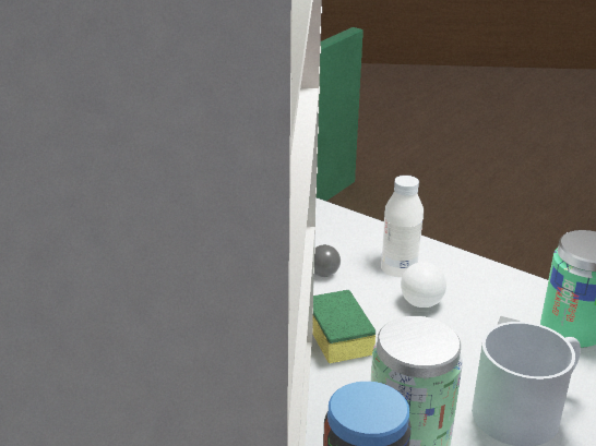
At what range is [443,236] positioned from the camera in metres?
2.403

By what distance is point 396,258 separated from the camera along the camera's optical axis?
3.657ft

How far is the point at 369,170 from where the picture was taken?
274.6cm

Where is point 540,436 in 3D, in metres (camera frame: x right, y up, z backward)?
(0.245, -0.216, -0.863)

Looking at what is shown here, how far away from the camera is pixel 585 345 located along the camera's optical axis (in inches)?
39.25

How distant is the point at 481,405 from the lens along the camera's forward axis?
2.874 feet

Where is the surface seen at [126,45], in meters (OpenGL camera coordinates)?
(-0.066, 0.068, -0.329)

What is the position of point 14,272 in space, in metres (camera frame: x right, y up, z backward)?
(-0.128, -0.022, -0.386)

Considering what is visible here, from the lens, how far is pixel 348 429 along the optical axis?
2.207 feet

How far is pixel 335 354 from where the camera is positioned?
3.177 ft

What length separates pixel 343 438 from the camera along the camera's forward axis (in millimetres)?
679

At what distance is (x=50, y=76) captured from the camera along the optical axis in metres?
0.337
